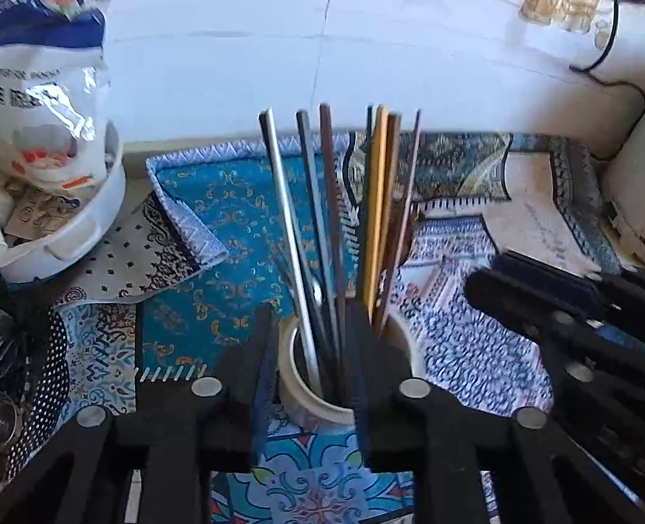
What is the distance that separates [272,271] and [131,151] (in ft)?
0.685

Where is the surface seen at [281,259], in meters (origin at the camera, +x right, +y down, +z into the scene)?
(-0.041, -0.003, 0.380)

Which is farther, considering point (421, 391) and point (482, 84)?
point (482, 84)

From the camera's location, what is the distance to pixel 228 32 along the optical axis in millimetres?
301

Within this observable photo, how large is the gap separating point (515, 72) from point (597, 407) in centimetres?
44.0

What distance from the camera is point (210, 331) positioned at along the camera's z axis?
326 mm

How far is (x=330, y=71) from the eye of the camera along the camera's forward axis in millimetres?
359

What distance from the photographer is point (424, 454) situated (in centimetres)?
6.6

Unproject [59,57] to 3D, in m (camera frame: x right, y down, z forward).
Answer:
(-0.176, -0.130, 0.183)

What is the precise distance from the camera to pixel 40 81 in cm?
18.7

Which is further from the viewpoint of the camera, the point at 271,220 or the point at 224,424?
the point at 271,220

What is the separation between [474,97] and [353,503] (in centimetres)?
45.0

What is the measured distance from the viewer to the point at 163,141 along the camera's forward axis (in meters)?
0.387

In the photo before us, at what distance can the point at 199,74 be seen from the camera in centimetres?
33.2

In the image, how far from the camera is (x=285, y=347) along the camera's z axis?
235 millimetres

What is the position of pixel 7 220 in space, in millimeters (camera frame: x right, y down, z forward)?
(-287, -28, 262)

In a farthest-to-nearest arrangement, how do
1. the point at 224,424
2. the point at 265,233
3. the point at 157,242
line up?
the point at 265,233, the point at 157,242, the point at 224,424

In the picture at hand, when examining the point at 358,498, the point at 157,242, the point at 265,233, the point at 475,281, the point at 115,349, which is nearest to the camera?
the point at 475,281

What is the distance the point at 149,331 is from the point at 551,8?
546 mm

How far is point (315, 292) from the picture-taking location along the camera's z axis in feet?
0.813

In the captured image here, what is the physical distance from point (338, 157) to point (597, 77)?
0.406 meters

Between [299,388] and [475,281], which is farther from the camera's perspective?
[299,388]

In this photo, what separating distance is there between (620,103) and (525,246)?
0.324m
